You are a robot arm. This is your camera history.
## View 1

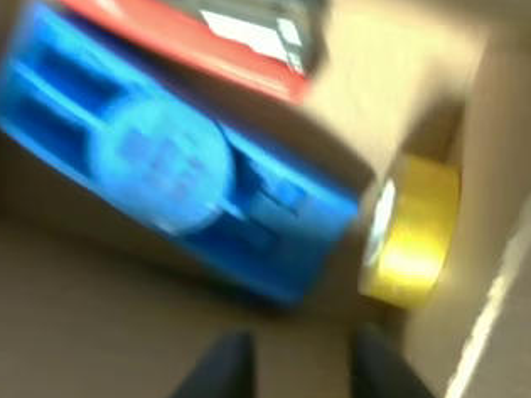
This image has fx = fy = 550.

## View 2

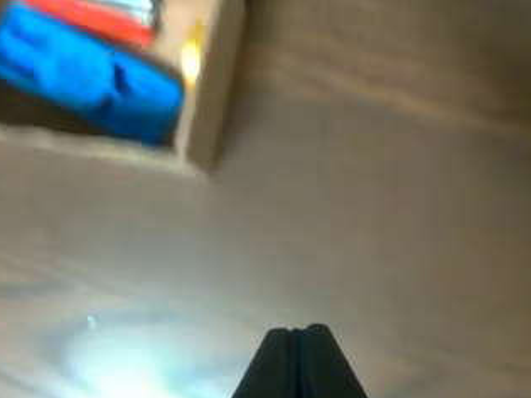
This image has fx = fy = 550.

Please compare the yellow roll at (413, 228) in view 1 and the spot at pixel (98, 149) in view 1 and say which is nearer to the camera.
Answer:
the yellow roll at (413, 228) in view 1
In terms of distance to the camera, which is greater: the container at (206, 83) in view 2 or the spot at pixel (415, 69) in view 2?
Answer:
the spot at pixel (415, 69) in view 2
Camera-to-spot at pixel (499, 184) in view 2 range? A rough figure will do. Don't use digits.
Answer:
sixteen inches
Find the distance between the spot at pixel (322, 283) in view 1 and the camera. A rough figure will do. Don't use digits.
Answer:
nine inches
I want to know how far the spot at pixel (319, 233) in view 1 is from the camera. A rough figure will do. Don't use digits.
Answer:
nine inches
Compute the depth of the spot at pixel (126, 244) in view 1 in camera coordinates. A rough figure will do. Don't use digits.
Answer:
ten inches
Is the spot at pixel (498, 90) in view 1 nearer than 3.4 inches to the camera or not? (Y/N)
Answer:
N
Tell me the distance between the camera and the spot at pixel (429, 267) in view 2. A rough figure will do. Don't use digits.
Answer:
sixteen inches
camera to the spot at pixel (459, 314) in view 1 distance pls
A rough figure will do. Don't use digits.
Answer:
five inches
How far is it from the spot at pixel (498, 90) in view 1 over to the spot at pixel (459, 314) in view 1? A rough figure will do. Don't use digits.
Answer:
three inches
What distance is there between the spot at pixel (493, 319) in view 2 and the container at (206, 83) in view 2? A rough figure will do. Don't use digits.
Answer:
ten inches
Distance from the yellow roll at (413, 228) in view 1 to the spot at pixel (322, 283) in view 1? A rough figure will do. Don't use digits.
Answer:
three inches
